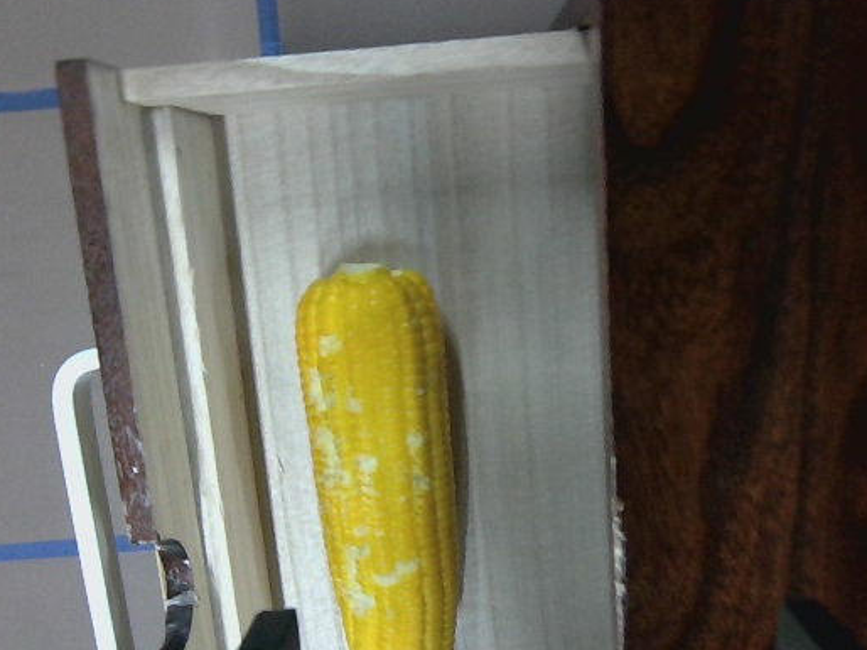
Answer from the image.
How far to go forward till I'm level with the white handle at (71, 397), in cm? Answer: 10.6 cm
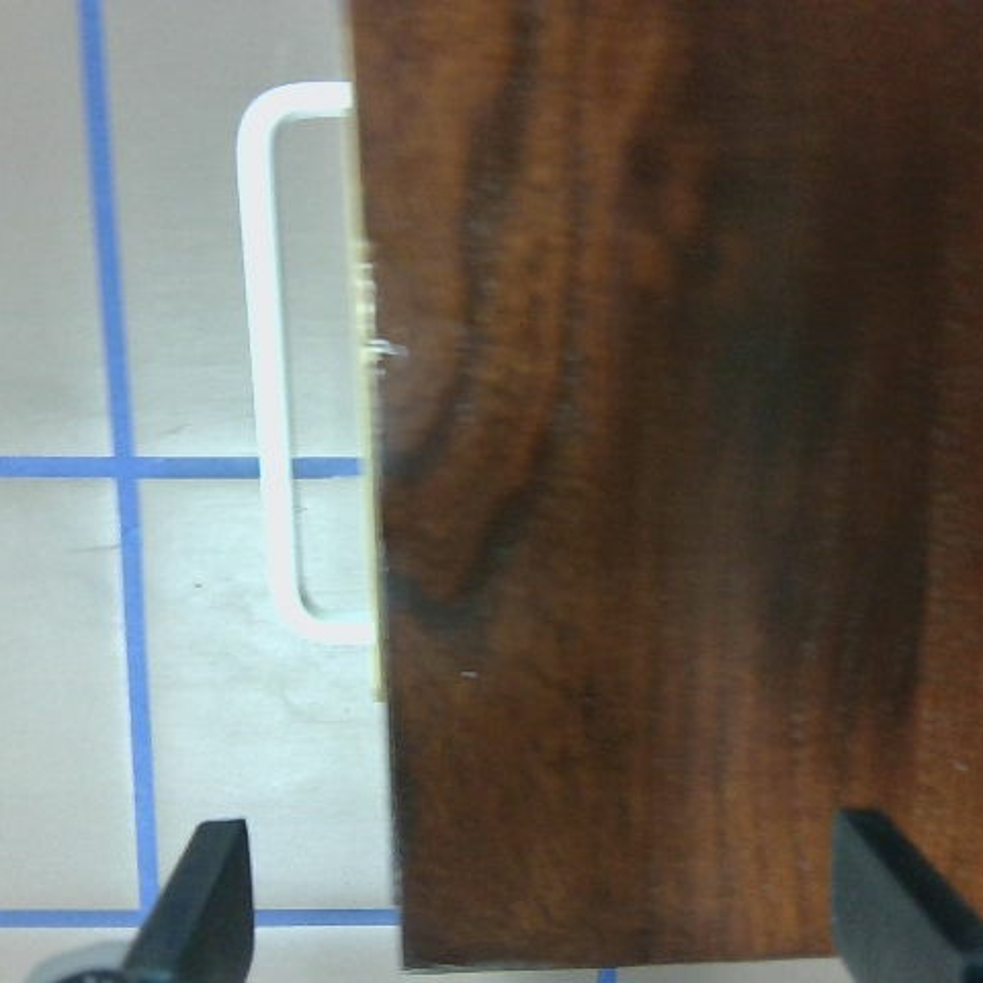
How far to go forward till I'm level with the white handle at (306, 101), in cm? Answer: 28.9 cm
